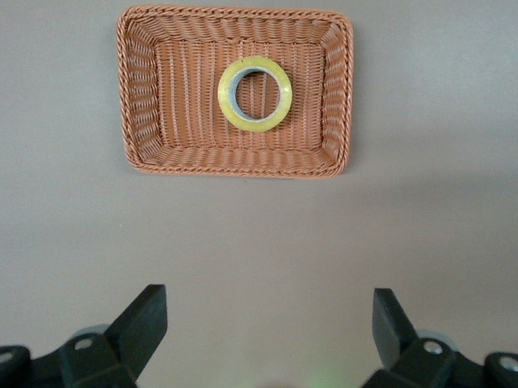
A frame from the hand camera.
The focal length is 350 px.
Suppose the right arm holds the brown basket at (176, 50) and the left arm holds the tape at (255, 63), each across its width. Which arm has its fingers closer together, right arm or left arm?
left arm
Would it be wrong to call the brown basket at (176, 50) the larger one compared with the tape at (255, 63)?
no
